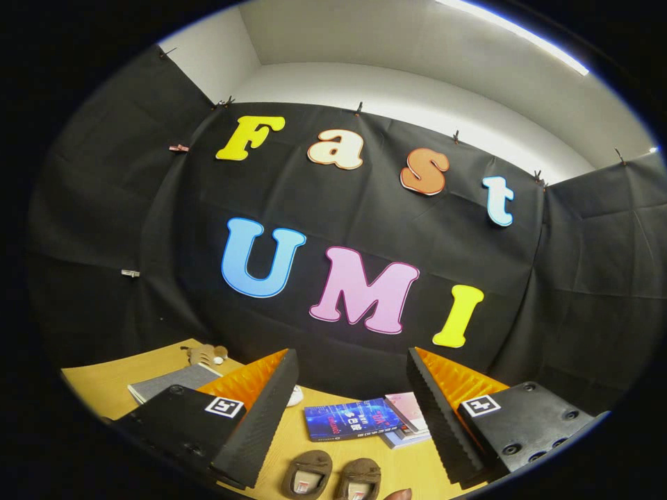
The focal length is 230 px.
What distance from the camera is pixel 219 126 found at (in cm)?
95.4

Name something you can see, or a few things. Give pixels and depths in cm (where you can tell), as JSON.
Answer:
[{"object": "grey notebook", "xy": [174, 380]}, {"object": "pink book", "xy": [408, 410], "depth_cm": 51.5}, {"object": "dark blue book", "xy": [344, 420], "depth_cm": 47.2}, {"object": "wooden table", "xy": [101, 385]}, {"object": "small brown plush toy", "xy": [207, 355], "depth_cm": 66.9}]

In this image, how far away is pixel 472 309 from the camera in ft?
2.661

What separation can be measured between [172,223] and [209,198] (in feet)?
0.809

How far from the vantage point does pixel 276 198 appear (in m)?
0.888

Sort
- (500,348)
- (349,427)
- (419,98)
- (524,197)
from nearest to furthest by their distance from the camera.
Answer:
(349,427) → (500,348) → (524,197) → (419,98)

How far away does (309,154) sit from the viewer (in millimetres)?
917

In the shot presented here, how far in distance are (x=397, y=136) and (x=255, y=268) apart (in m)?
0.918

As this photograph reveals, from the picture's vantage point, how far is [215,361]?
67.5 centimetres

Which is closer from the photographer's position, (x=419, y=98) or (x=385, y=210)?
(x=385, y=210)

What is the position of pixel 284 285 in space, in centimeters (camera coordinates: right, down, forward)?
(-18.7, 15.3, 83.9)

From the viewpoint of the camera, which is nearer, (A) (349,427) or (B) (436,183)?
(A) (349,427)

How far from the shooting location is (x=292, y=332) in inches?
32.07

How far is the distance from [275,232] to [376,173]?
494 millimetres

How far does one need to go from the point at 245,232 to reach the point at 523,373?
151.8 centimetres

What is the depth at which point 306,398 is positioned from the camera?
24.69 inches

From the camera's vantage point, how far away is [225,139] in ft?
3.079

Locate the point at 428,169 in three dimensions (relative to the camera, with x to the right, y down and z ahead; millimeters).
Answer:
(413, -422, 897)
